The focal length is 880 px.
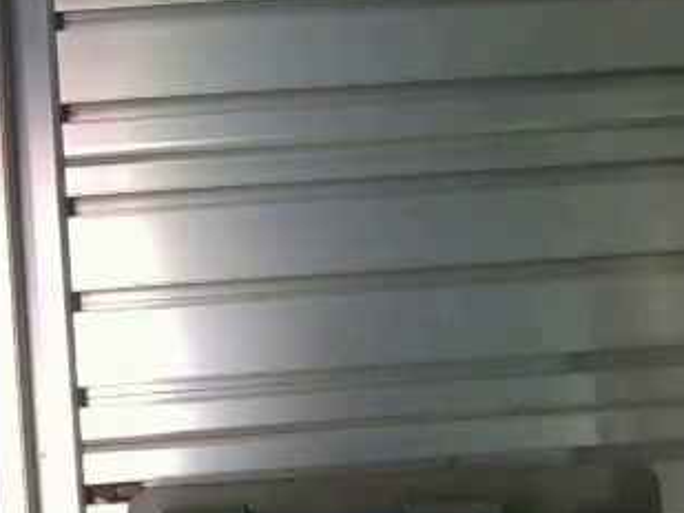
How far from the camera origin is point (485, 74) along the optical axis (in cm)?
39.2

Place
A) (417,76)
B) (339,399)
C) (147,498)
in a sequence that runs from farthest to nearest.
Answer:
(417,76) → (339,399) → (147,498)

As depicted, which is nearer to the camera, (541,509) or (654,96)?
(541,509)

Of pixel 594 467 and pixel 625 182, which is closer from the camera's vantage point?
pixel 594 467

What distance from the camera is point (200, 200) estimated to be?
36.8 cm

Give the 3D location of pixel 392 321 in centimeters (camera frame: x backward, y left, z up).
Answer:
(-36.8, -2.1, -2.8)

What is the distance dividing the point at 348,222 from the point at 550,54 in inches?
4.48

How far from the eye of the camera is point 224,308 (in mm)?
360

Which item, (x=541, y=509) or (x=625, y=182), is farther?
(x=625, y=182)

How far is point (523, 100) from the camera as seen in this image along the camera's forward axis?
0.39 meters

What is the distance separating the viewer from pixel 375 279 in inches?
14.58

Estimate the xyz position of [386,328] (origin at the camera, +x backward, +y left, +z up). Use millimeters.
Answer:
(-367, -18, -31)

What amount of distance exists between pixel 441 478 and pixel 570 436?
57 mm

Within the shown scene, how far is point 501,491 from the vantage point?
35.6 centimetres

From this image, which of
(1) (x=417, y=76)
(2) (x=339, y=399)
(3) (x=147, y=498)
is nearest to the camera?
(3) (x=147, y=498)

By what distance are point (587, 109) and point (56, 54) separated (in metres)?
0.23

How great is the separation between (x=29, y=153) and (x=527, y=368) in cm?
22.6

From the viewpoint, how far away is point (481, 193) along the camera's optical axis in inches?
15.05

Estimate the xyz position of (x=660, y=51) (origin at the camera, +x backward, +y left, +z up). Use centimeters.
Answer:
(-40.3, -13.6, 8.6)

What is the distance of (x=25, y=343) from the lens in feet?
1.15

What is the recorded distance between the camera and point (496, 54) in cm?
39.4

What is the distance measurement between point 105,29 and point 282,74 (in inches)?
3.02

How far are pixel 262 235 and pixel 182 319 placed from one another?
0.158 ft
